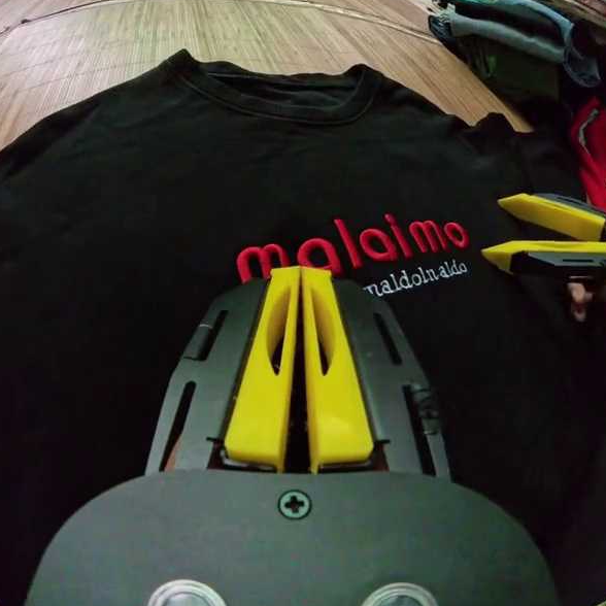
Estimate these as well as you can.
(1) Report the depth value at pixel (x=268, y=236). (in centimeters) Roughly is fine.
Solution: 25 cm
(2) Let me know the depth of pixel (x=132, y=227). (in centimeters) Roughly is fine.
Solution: 22 cm
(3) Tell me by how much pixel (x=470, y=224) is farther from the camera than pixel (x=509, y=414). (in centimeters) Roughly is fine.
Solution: 8 cm
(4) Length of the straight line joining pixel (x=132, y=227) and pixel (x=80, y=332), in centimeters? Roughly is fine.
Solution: 10 cm
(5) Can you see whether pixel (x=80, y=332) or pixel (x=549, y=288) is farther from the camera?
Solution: pixel (x=549, y=288)
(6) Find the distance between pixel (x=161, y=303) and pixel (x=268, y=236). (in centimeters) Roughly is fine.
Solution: 11 cm
